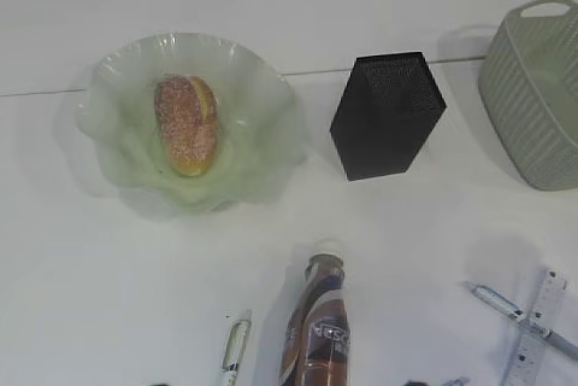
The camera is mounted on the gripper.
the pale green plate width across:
8.6 in.
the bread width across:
2.2 in.
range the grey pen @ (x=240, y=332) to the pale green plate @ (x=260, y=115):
9.5 in.
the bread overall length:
3.7 in.
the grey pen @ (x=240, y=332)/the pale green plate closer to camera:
The grey pen.
